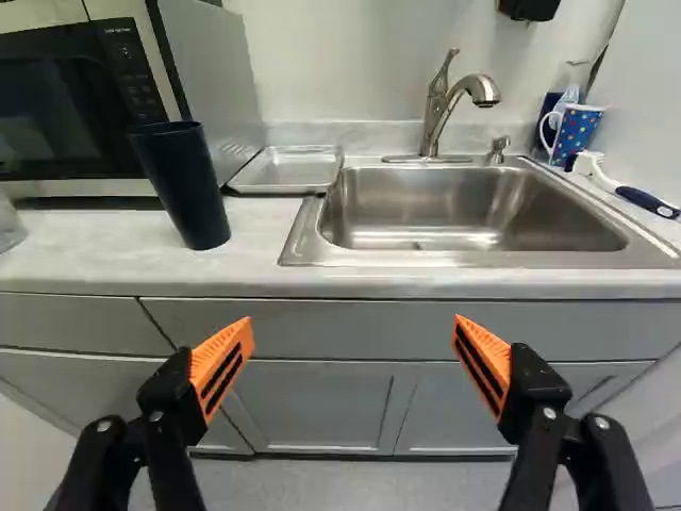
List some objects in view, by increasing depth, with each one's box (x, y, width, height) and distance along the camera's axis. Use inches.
dark blue cup: [128, 121, 103, 129]; 12.2 in
gray cabinet: [142, 298, 539, 64]; 16.5 in
gray cabinet: [225, 360, 190, 95]; 23.7 in
blue patterned mug: [539, 103, 68, 65]; 24.3 in
gray cabinet: [395, 362, 254, 94]; 24.4 in
metal faucet: [383, 48, 118, 115]; 25.0 in
stainless steel sink: [280, 158, 398, 109]; 28.7 in

